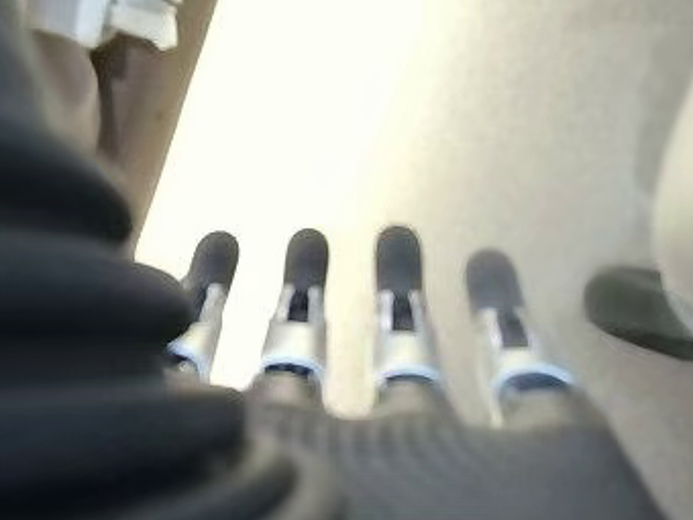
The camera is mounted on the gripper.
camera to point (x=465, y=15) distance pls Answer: approximately 626mm
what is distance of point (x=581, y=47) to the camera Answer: approximately 591mm
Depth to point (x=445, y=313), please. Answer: approximately 597mm
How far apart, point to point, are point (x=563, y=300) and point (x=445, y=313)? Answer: approximately 106mm
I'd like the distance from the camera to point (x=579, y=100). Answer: approximately 586mm
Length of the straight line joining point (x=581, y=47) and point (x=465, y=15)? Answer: approximately 117mm
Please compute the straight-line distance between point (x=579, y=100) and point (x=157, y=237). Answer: approximately 418mm
